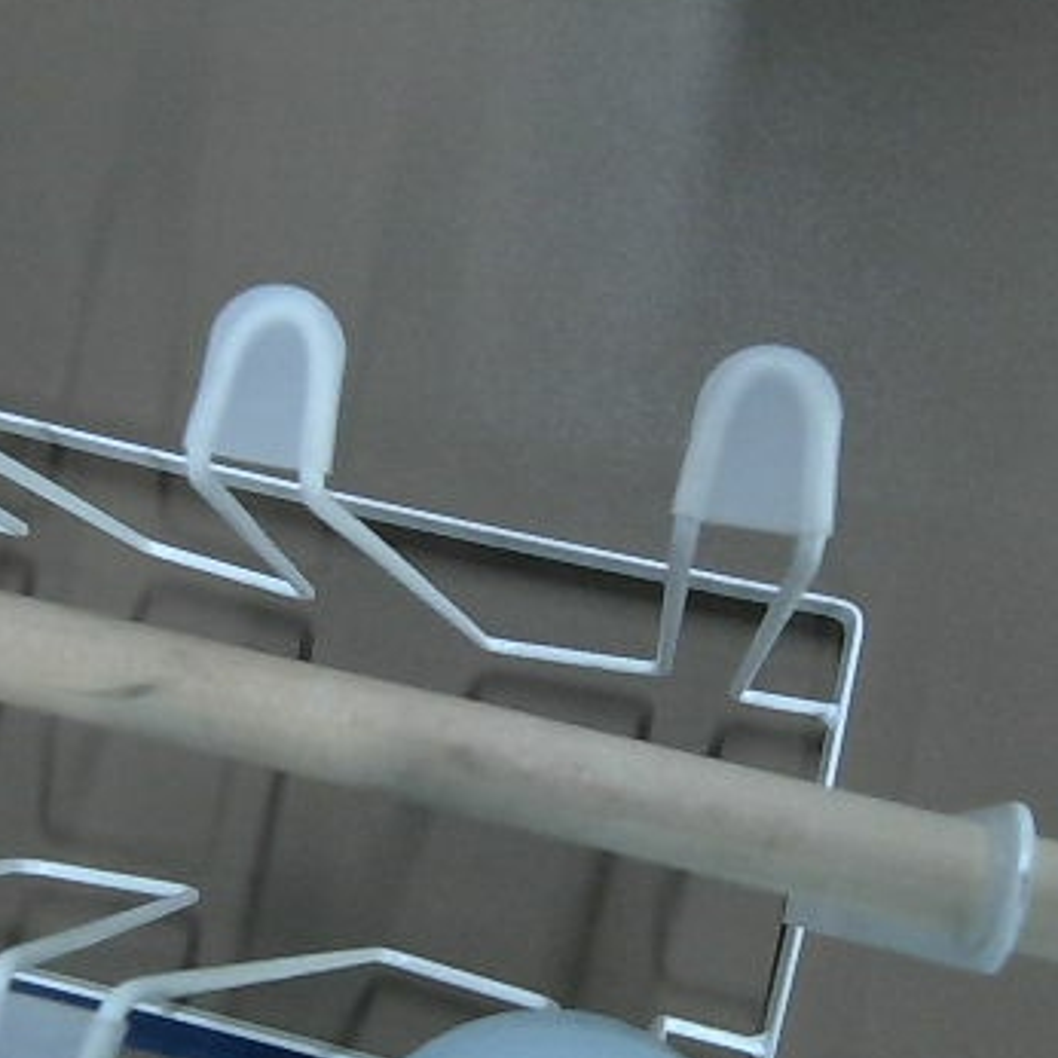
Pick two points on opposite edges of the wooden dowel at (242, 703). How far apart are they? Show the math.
Actual size ≈ 1.3 cm
Edges: (229, 758), (254, 656)
Size in the image = sqrt((254 - 229)^2 + (758 - 656)^2) = 105 px
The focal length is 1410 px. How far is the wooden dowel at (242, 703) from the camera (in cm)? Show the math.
Distance = focal length * actual size / size in the image = 1410 * 1.3 / 105 = 17.5 cm
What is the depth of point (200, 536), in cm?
35.3
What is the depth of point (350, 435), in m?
0.356
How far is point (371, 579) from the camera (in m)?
0.349
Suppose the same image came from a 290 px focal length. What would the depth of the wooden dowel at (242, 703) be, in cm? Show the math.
Distance = focal length * actual size / size in the image = 290 * 1.3 / 105 = 3.6 cm
